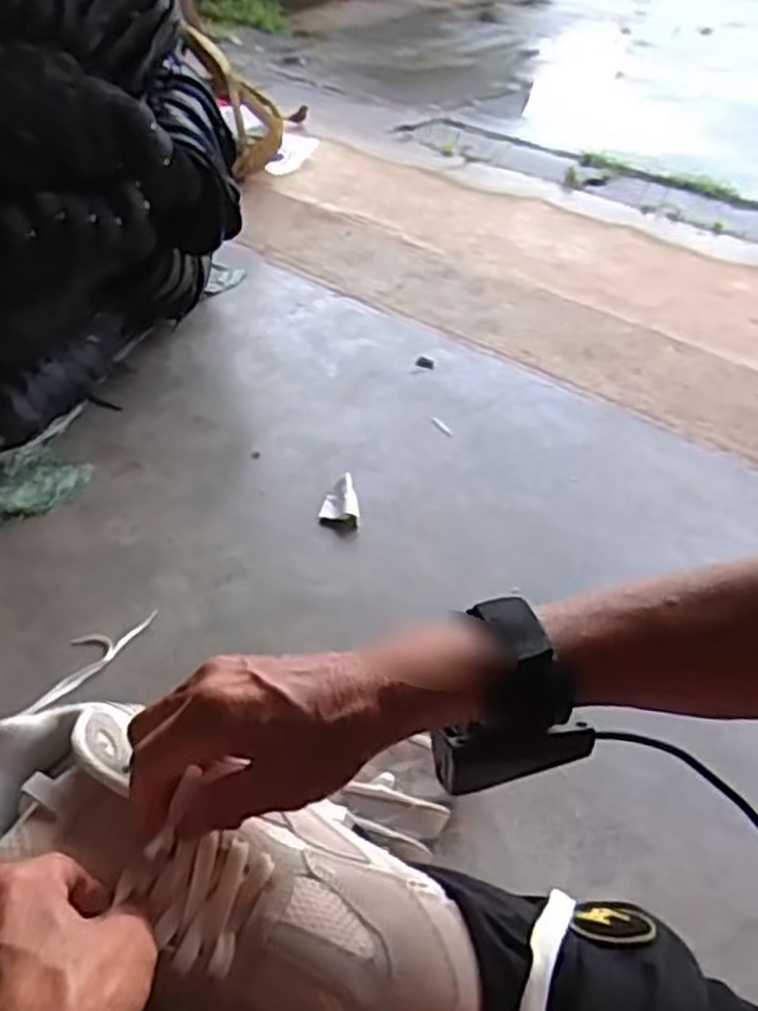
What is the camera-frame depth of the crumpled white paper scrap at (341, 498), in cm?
151.8
